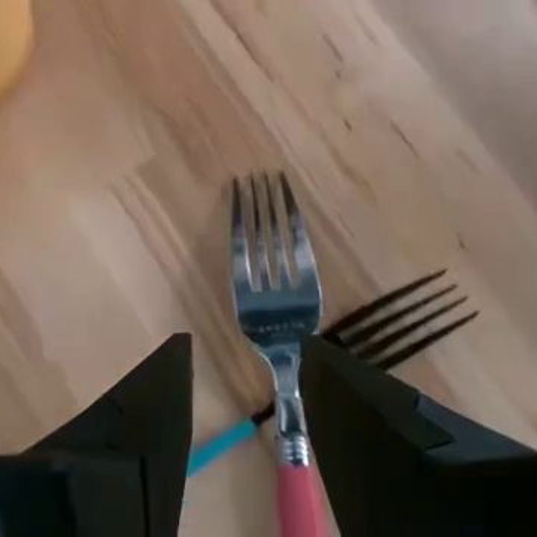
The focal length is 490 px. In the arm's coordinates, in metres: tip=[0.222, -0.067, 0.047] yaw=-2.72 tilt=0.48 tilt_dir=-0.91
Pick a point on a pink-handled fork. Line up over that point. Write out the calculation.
Pink-handled fork: at (279, 319)
Going straight down, the gripper lands at: (257, 341)
Error right in the picture ≈ 0.007 m
Error up in the picture ≈ 0.007 m
Picture right, in the arm's axes = (cos(yaw), sin(yaw)) = (cos(-2.72), sin(-2.72)) = (-0.912, -0.409)
Picture up, in the arm's axes = (-sin(yaw), cos(yaw)) = (0.409, -0.912)
Move = error right × picture right + error up × picture up = 0.007 × (-0.912, -0.409) + 0.007 × (0.409, -0.912) = (-0.004, -0.009) m
Target = tip + move = (0.222, -0.067) + (-0.004, -0.009) = (0.218, -0.076) m
Distance to move = √((-0.004)² + (-0.009)²) = 0.010 m
Lined up before the move (within 0.02 m)? 0.010 < 0.02, so yes
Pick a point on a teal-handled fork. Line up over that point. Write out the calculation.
Teal-handled fork: at (376, 342)
Going straight down, the gripper lands at: (257, 341)
Error right in the picture ≈ 0.040 m
Error up in the picture ≈ -0.001 m
Picture right, in the arm's axes = (cos(yaw), sin(yaw)) = (cos(-2.72), sin(-2.72)) = (-0.912, -0.409)
Picture up, in the arm's axes = (-sin(yaw), cos(yaw)) = (0.409, -0.912)
Move = error right × picture right + error up × picture up = 0.040 × (-0.912, -0.409) + (-0.001) × (0.409, -0.912) = (-0.037, -0.015) m
Target = tip + move = (0.222, -0.067) + (-0.037, -0.015) = (0.185, -0.082) m
Distance to move = √((-0.037)² + (-0.015)²) = 0.040 m
Lined up before the move (within 0.02 m)? 0.040 ≥ 0.02, so no
